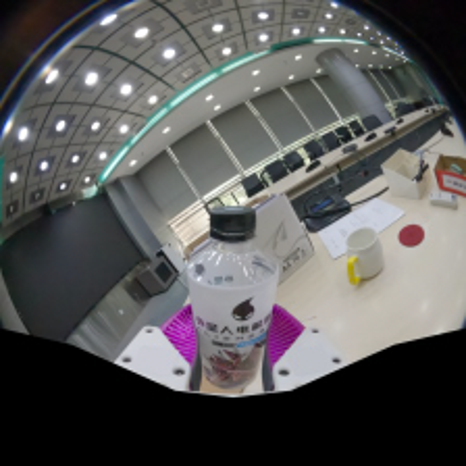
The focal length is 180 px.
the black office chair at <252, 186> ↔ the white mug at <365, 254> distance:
174.0 inches.
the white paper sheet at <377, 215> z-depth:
17.9 inches.
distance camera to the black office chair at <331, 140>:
174.4 inches.
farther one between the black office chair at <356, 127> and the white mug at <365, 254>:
The black office chair.
